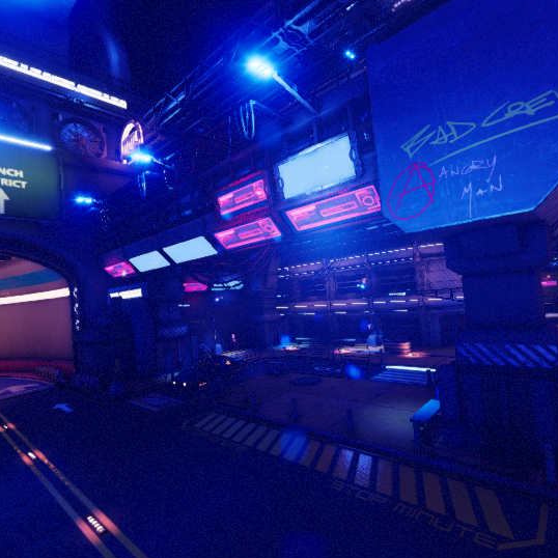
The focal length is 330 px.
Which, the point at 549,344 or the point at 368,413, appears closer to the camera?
the point at 549,344

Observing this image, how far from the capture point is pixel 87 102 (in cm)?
2896

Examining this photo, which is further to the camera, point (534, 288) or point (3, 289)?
point (3, 289)

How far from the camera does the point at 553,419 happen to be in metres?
9.78

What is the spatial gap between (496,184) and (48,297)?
4098 cm

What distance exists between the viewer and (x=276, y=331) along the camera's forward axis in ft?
126

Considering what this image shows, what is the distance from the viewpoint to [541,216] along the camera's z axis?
965 centimetres

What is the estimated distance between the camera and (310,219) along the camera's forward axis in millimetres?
13744

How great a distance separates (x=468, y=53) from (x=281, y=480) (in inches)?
539

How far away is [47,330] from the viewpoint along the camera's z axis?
116 feet

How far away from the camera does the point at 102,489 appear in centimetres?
1125

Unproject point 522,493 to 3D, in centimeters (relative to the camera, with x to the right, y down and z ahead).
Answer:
(670, 591, 904)

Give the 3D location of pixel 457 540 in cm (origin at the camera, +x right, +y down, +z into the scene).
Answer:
(415, 607, 759)

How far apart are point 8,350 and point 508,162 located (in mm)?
48550

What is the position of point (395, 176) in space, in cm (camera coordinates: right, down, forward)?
(363, -316, 1032)

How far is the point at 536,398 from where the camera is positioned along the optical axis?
10027 mm

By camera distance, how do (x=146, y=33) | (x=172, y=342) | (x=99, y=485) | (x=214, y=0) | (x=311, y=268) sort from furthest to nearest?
(x=146, y=33)
(x=214, y=0)
(x=311, y=268)
(x=172, y=342)
(x=99, y=485)

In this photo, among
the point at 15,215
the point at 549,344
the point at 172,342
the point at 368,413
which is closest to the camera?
the point at 549,344

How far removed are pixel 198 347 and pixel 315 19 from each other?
27.8 meters

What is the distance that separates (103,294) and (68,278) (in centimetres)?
512

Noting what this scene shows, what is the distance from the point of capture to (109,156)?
32.2 metres

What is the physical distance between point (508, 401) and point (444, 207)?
6539 millimetres

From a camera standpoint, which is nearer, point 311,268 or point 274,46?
point 274,46
